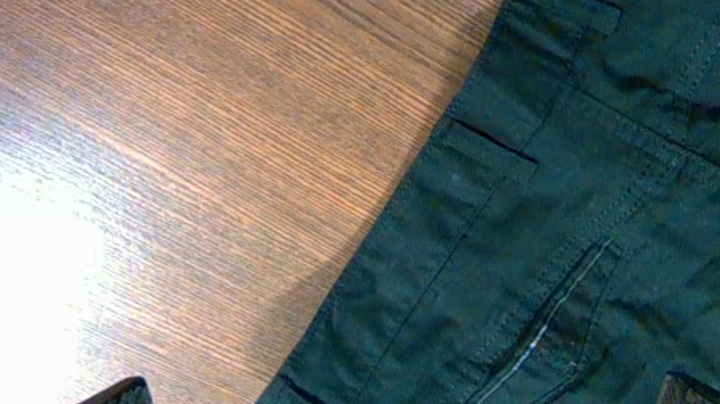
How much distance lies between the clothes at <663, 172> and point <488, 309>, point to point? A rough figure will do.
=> Roughly 114mm.
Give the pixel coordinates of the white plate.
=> I'd need a view that shows the white plate, and this one doesn't.
